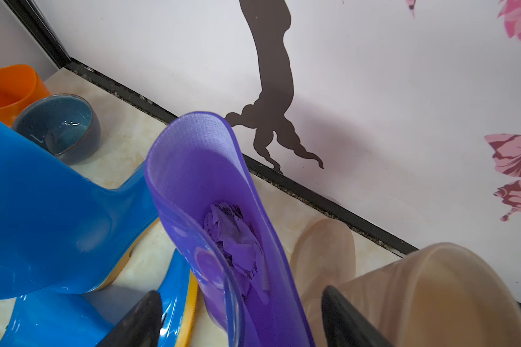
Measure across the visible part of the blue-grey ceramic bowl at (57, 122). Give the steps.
True span ≈ 14.1 cm
Edge pixels: (32, 103), (98, 146)
Span in the image = √((98 − 32)² + (146 − 103)²) = 79 px
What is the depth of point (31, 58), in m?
0.514
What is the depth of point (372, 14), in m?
0.195
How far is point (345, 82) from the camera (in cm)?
25.3
